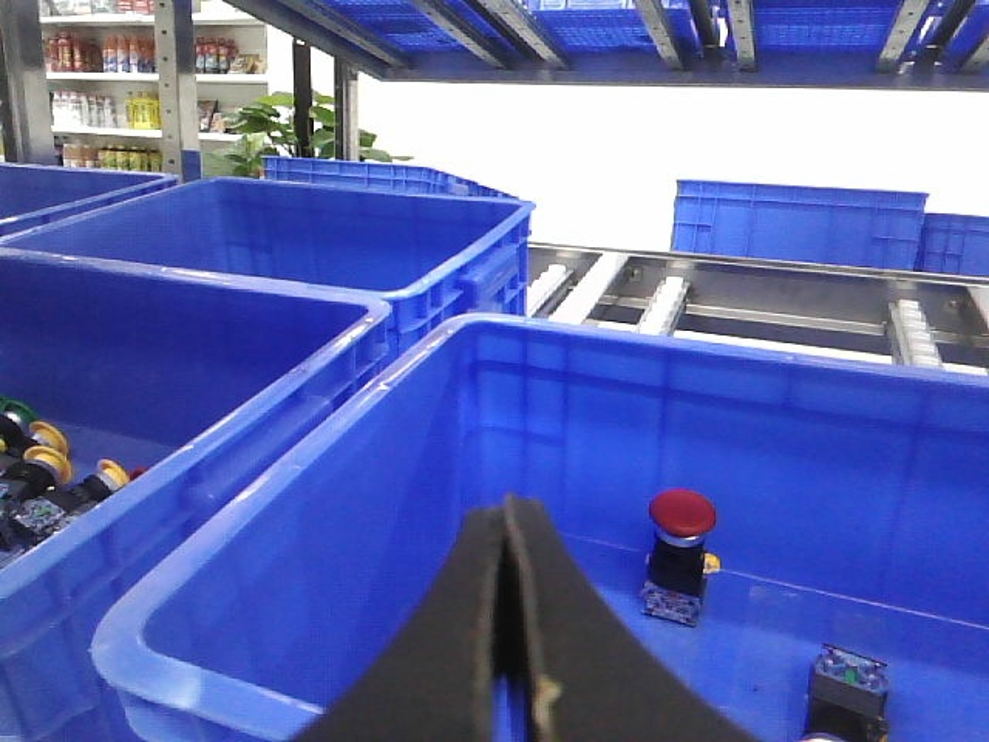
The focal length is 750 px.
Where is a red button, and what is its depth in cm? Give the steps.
Position in the image: (680, 515)
Endpoints: (649, 513), (716, 513)
Size in pixels = 716 − 649 = 67 px
Actual size ≈ 3.6 cm
Depth = focal length × actual size ÷ size in pixels = 750 × 3.6 ÷ 67 = 40.3 cm
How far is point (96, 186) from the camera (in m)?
0.936
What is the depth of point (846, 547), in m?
0.446
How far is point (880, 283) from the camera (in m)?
0.876
